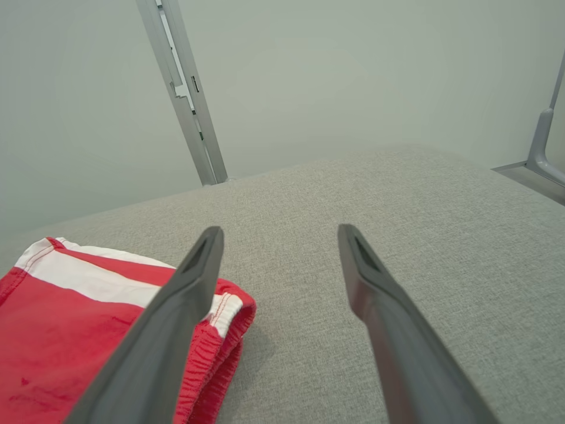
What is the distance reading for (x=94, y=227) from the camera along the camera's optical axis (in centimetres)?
40.0

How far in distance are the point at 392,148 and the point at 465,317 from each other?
0.347 meters

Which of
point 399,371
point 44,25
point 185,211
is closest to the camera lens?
point 399,371

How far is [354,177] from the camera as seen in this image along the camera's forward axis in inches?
15.93

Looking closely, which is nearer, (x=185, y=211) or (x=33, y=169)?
(x=185, y=211)

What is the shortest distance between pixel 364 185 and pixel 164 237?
25.9cm

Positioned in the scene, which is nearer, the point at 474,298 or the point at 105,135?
the point at 474,298

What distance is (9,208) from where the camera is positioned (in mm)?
697

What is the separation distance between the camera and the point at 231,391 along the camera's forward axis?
18.9cm

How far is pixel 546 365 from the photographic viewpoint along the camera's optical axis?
0.176 m

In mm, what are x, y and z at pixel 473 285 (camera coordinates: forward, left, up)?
(231, -149, -58)

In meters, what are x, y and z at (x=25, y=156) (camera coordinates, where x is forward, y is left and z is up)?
(0.645, 0.611, 0.131)

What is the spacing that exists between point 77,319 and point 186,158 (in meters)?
0.556

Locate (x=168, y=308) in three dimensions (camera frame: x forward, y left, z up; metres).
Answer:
(0.072, 0.029, -0.024)

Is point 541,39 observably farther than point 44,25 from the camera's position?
Yes

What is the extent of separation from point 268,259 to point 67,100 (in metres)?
0.634

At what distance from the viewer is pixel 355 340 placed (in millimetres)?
207

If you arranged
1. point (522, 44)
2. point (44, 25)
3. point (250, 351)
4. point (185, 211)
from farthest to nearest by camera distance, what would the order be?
point (522, 44) → point (44, 25) → point (185, 211) → point (250, 351)

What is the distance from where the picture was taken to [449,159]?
437 mm

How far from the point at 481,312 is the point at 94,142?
2.548ft

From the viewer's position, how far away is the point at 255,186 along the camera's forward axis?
1.405ft

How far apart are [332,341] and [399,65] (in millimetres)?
720

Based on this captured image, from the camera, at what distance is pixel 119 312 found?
0.724 feet
